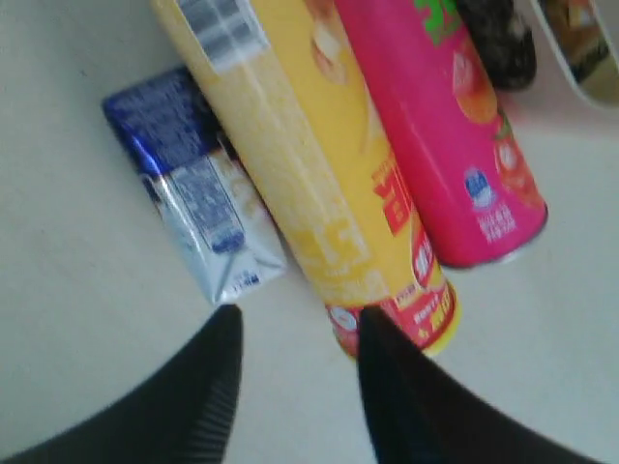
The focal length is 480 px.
[request] Determine the lateral and vertical displacement of the end effector required to align it with the carton at (194, 185) in the gripper frame. Use inches.
[reply] Left: 1.9 inches / up: 0.3 inches
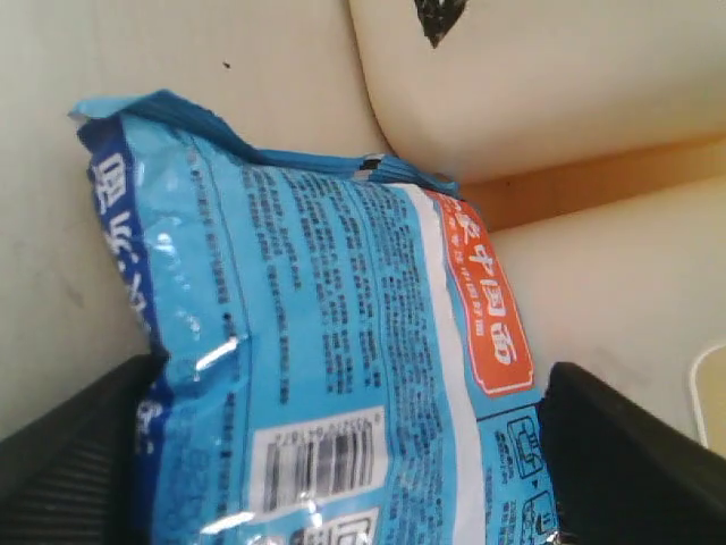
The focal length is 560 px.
[request] Determine the lateral and vertical displacement of the end effector required to align it with the packet at (342, 329) in the gripper frame. Use inches.
[reply] Left: 0.1 inches / up: 0.5 inches
